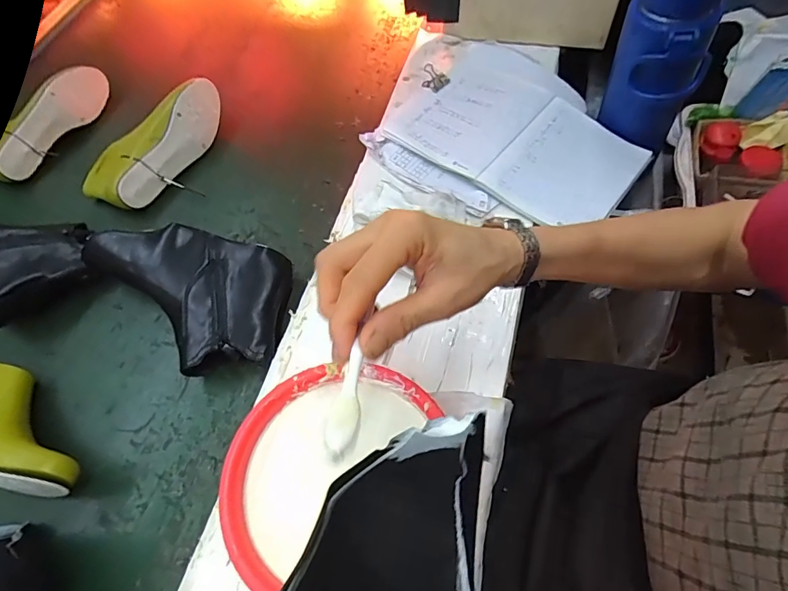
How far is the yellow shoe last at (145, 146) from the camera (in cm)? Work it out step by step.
Opposite edges: (87, 196), (214, 84)
Real span: about 25.8 cm
Span in pixels = sqrt((214 - 87)^2 + (196 - 84)^2) = 169 px
Focal length: about 450 px
Distance from the camera = focal length * real span / span in pixels = 450 * 25.8 / 169 = 68.7 cm
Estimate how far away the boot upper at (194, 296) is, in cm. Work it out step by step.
Opposite edges: (84, 261), (291, 263)
Real span: about 24.9 cm
Span in pixels = sqrt((291 - 84)^2 + (263 - 261)^2) = 207 px
Distance from the camera = focal length * real span / span in pixels = 450 * 24.9 / 207 = 54.1 cm
